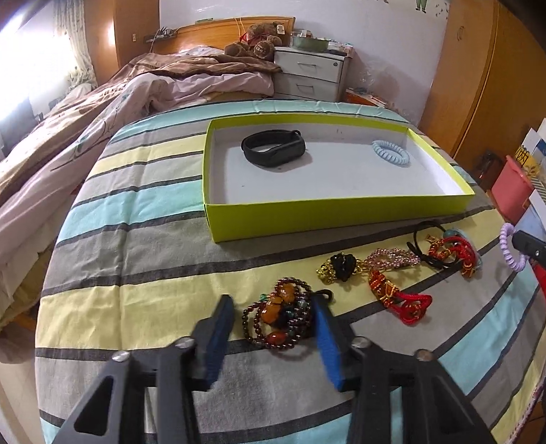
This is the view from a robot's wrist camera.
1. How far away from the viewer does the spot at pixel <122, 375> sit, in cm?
Depth: 4.8 cm.
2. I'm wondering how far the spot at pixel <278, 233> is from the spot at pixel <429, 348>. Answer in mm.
Around 135 mm.
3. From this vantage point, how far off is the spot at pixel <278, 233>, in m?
It's about 0.154 m away.
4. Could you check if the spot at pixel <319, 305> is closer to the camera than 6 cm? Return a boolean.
False
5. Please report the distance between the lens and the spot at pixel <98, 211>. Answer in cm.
Around 16.1 cm.
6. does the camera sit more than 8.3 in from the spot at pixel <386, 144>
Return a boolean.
True
